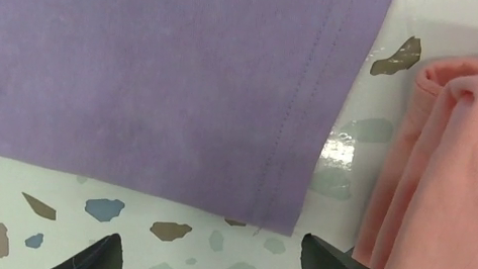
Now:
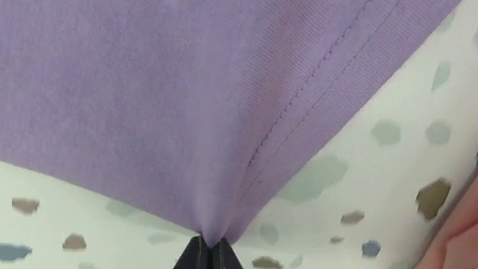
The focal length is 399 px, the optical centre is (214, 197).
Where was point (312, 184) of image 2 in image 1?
out of view
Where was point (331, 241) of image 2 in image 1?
out of view
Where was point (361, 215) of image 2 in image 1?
out of view
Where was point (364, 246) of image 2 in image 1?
out of view
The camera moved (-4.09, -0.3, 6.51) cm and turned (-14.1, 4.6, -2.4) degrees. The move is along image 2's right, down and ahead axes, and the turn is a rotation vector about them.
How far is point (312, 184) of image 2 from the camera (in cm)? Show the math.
Match in image 1: out of view, so can't triangulate
Depth by eye ≈ 13.8 cm
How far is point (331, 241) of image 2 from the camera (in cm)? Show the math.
Match in image 1: out of view, so can't triangulate
Depth by eye ≈ 15.7 cm
